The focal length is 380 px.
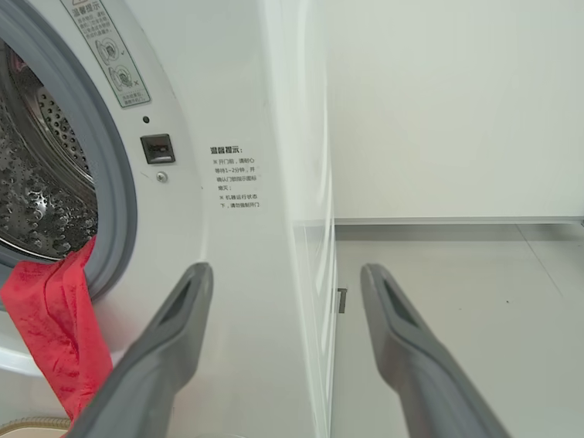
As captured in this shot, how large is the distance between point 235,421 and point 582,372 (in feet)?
1.583

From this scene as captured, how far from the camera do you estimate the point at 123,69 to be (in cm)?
21.7

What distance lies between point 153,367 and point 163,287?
0.231 meters

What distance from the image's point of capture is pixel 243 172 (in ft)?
0.725

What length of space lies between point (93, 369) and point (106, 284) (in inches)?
2.78

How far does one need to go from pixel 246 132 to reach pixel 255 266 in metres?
0.086

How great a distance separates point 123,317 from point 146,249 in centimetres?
7.8

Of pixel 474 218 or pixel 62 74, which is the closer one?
pixel 62 74

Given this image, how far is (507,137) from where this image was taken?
2.398 feet

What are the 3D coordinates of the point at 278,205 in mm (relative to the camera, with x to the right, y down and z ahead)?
(-9, -7, 229)

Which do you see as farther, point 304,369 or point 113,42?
point 304,369

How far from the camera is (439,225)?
2.971 ft

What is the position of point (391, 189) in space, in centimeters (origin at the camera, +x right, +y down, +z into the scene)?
(19.7, -5.7, 80.2)

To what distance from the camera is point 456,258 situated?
78.3 centimetres

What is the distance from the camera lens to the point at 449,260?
0.776 m

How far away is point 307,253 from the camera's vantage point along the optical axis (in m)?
0.284

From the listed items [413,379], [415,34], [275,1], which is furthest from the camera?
[415,34]

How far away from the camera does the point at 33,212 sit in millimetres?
507

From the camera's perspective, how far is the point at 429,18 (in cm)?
67.1

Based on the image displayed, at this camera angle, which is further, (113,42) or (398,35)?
(398,35)

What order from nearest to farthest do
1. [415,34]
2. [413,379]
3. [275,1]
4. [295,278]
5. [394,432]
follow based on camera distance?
[413,379] < [275,1] < [295,278] < [394,432] < [415,34]

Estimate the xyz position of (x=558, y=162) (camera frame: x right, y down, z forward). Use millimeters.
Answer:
(482, -100, 736)

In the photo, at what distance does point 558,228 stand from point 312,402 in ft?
2.553
